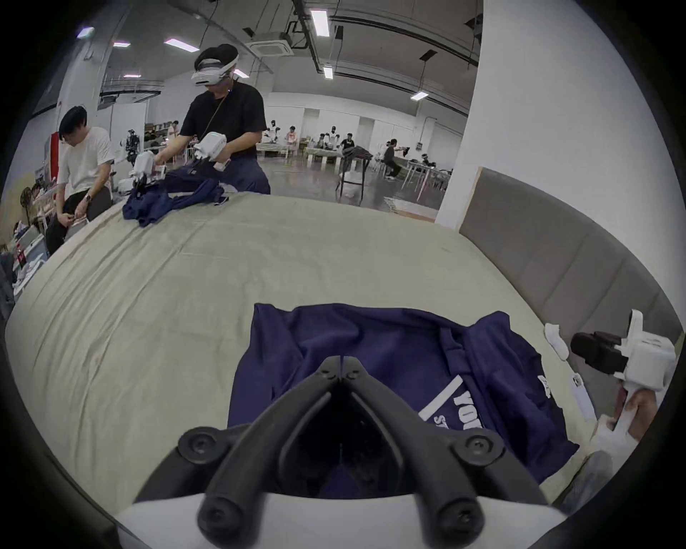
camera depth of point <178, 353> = 0.214 metres
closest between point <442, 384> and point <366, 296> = point <442, 384>
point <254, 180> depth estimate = 0.883 metres
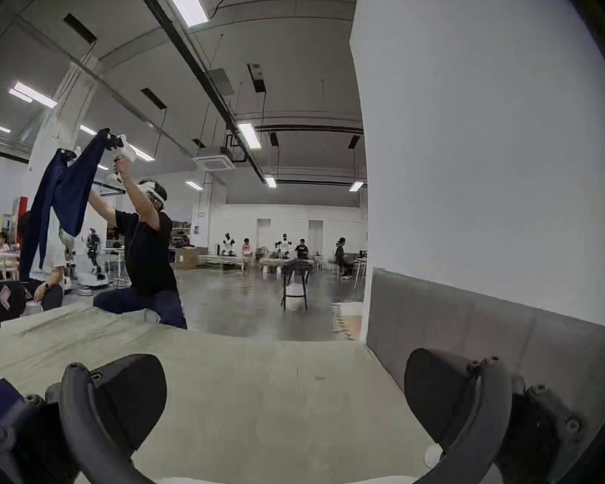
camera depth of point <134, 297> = 1.128 metres
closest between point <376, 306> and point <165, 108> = point <376, 306>
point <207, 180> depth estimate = 9.271 metres
